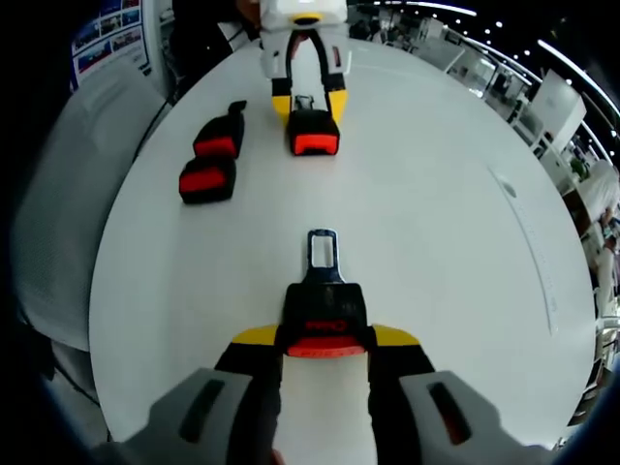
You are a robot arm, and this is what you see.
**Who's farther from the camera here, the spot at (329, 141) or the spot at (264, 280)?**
spot at (329, 141)

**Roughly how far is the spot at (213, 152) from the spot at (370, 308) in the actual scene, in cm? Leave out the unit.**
20.0

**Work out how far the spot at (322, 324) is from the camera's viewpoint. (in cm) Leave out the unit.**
11.0

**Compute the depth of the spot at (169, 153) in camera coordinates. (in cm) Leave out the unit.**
20.6

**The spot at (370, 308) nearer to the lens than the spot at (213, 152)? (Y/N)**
Y

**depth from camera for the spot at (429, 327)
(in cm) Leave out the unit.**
13.4

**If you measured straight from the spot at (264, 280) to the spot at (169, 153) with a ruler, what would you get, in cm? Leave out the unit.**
22.5

